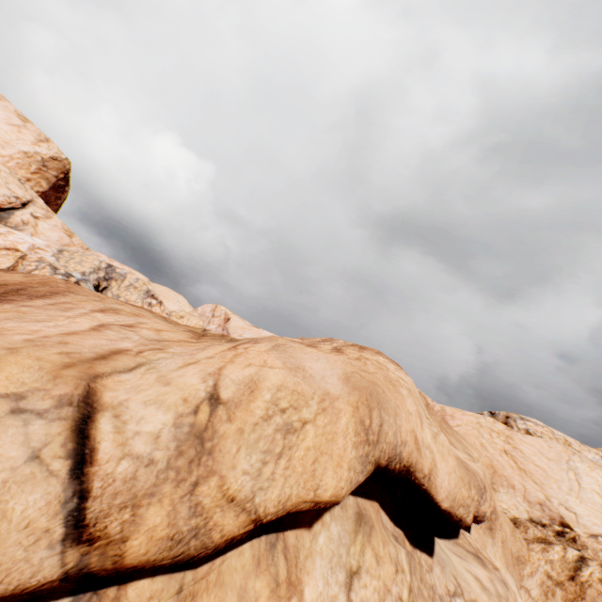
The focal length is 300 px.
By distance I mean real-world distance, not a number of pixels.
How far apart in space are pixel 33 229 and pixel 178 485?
133 feet

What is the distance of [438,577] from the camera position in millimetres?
6629

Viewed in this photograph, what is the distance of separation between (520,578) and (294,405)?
12.9 m

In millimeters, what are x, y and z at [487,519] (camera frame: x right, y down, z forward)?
(6092, 7135, 9820)

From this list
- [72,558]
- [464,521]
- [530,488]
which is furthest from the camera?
[530,488]

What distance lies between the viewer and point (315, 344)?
760 cm

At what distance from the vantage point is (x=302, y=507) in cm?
410

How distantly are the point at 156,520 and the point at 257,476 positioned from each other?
1.17 m

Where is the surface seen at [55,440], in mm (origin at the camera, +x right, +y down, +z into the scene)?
(-2519, 1436, 3094)

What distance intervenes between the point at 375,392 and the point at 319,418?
5.46 ft

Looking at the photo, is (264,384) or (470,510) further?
(470,510)

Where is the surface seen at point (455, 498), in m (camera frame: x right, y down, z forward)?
(3.25, 4.13, 6.31)

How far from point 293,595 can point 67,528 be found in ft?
8.97

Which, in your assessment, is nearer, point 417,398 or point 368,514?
point 368,514

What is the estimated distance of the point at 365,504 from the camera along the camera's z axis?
5.77 meters

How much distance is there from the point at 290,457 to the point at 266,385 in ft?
3.73

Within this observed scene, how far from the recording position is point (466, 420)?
28.9 m

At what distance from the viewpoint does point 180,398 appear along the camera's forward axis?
4.17 m

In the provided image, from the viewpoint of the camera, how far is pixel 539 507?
66.3 ft

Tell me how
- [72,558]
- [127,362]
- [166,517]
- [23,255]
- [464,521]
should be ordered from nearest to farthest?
[72,558] < [166,517] < [127,362] < [464,521] < [23,255]

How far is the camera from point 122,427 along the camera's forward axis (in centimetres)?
351

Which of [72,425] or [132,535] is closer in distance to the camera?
[132,535]

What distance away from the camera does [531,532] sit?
13266 mm
